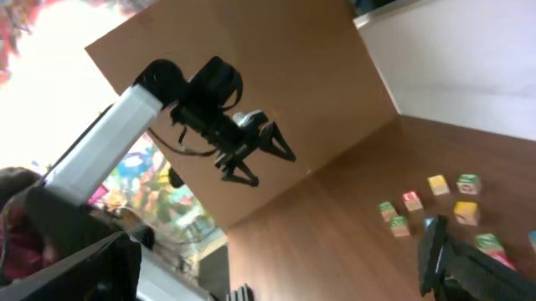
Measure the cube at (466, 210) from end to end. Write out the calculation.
Actual size ≈ 4.3 cm
Endpoints: (466, 201), (466, 224)
Apparent size = 224 - 201 = 23 px
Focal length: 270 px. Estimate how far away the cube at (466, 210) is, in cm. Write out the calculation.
Distance = focal length · actual size / apparent size = 270 · 4.3 / 23 = 50.5 cm
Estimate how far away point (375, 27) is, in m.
0.860
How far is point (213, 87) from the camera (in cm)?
44.4
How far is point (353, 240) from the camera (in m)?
0.642
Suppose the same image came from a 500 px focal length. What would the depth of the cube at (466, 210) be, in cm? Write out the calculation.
Distance = focal length · actual size / apparent size = 500 · 4.3 / 23 = 93.5 cm
